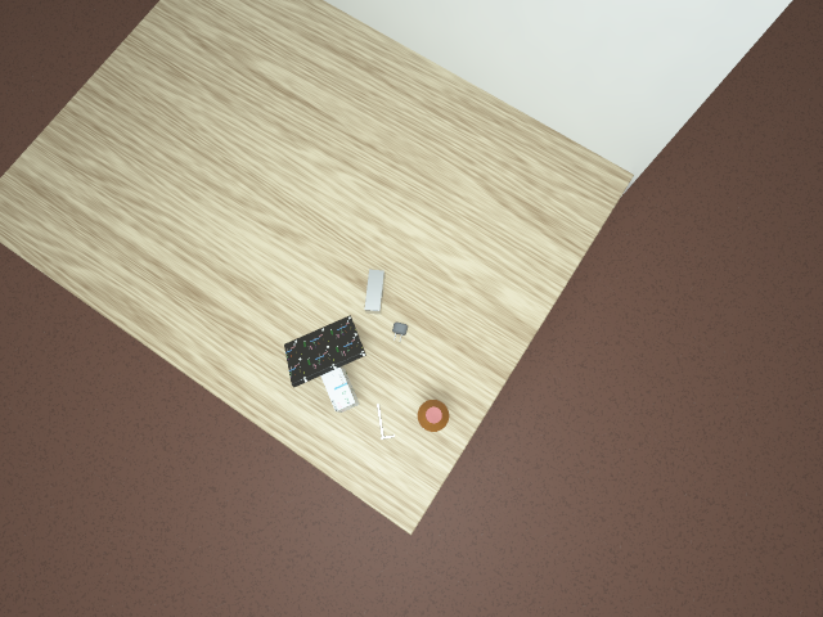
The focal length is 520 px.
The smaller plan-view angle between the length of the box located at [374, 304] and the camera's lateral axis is 85°.
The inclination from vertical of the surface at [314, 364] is 50°.
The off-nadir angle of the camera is 13°.
